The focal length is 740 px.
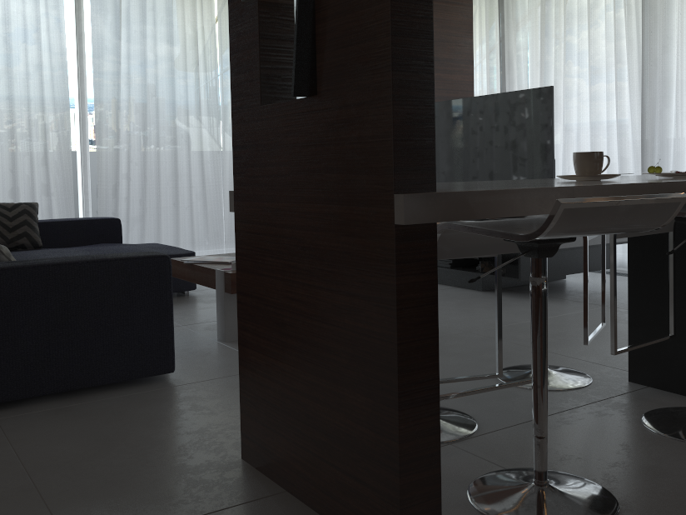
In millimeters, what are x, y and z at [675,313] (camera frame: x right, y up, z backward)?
(1128, -188, -2555)

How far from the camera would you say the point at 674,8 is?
16.9 feet

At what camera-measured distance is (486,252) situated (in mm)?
1945

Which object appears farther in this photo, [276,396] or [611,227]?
[276,396]

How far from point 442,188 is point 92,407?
1583 millimetres

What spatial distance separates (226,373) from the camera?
3.00 metres

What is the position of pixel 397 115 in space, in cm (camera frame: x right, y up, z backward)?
(11, 28, -142)

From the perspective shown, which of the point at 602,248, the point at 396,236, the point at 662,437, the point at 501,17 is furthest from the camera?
the point at 501,17

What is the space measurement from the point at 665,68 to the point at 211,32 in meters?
3.67

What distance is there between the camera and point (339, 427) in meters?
1.67

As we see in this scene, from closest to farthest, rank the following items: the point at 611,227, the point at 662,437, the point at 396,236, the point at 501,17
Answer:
1. the point at 396,236
2. the point at 611,227
3. the point at 662,437
4. the point at 501,17

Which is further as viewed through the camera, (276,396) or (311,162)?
(276,396)

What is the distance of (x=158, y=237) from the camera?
6209 millimetres

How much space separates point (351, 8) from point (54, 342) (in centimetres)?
176

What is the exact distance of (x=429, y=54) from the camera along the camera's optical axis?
4.78 ft

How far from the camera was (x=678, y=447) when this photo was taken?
2162 mm

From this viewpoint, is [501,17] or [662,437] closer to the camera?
[662,437]

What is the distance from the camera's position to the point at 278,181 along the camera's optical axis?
1816 mm

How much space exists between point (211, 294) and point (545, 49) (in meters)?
3.43

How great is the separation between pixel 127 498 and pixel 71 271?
3.46ft

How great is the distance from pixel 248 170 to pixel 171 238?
4.52 metres

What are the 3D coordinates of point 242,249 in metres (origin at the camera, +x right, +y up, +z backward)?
(-0.28, 0.02, -2.01)

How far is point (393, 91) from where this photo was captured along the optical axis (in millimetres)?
1413
